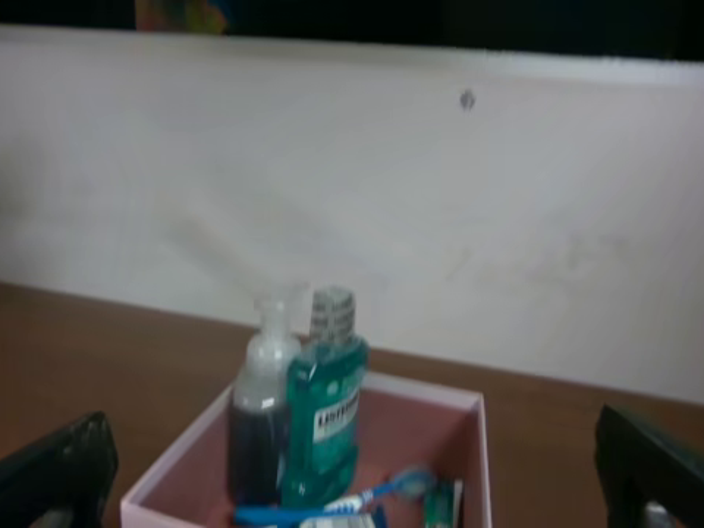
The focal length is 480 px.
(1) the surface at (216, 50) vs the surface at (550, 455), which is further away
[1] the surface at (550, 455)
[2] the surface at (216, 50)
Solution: [2] the surface at (216, 50)
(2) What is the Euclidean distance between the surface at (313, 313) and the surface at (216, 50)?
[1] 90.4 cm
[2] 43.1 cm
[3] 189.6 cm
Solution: [2] 43.1 cm
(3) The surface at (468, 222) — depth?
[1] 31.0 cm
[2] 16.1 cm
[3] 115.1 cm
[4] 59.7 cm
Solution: [4] 59.7 cm
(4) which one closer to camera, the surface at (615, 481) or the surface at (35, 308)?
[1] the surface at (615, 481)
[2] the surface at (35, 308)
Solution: [1] the surface at (615, 481)
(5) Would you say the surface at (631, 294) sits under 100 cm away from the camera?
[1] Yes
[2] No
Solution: [1] Yes
